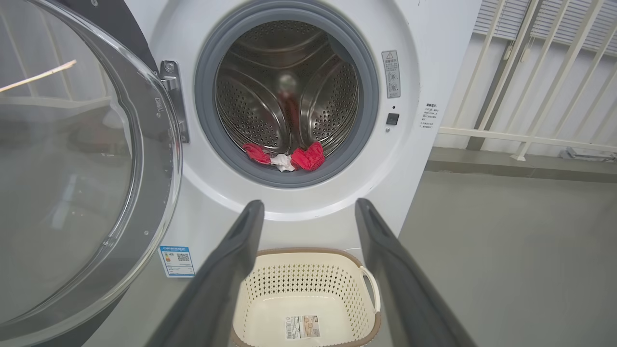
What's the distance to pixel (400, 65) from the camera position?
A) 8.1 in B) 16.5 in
B)
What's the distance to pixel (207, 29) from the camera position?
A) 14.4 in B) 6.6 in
A)
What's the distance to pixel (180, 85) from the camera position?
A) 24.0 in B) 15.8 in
B)
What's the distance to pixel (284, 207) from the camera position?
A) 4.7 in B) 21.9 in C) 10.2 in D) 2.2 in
B)
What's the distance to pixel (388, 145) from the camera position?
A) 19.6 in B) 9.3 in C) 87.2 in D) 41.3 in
A)
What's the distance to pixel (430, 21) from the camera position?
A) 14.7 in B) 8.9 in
A)
